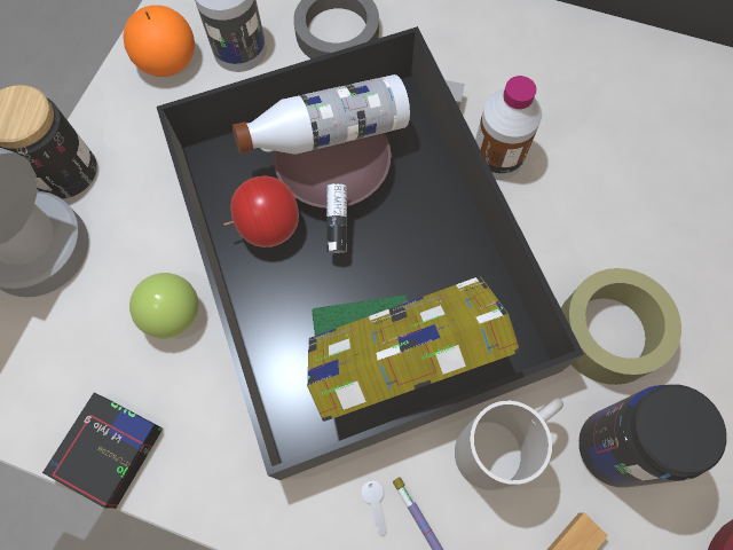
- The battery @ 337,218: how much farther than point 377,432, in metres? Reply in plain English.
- Just about 0.105 metres.
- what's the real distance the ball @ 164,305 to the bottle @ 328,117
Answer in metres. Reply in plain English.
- I'd say 0.247 metres.
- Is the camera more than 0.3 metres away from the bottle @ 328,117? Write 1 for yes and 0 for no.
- 1
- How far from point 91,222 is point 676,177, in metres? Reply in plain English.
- approx 0.663 metres
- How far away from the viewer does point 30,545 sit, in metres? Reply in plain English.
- It's 1.323 metres away.
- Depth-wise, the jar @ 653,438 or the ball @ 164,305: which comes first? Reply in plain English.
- The jar is closest.
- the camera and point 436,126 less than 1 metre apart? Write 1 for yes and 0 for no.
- 1
